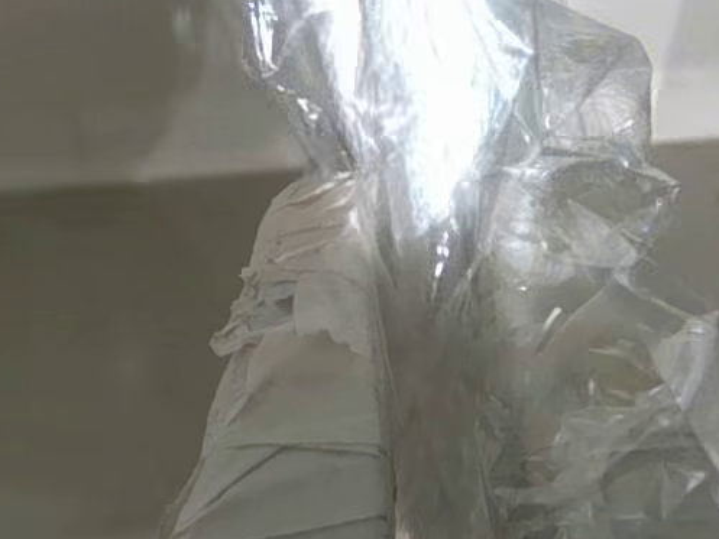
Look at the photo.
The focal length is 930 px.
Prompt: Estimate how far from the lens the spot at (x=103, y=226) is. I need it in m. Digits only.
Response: 0.294

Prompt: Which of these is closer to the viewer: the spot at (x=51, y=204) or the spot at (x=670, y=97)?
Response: spot at (x=51, y=204)

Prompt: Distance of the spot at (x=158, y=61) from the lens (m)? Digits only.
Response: 0.288

